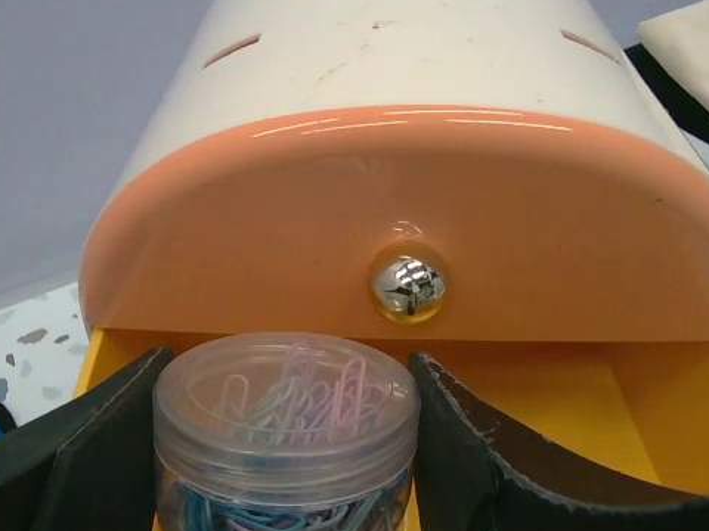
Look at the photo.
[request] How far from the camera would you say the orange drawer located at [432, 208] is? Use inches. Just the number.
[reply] 6.0
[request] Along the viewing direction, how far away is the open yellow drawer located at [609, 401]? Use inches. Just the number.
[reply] 10.1
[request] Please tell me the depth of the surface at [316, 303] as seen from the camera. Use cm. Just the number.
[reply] 17.7
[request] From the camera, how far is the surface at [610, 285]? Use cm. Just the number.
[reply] 17.0
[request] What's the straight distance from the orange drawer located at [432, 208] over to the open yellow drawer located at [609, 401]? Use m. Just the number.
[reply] 0.157
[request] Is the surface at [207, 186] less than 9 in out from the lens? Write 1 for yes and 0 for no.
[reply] 1
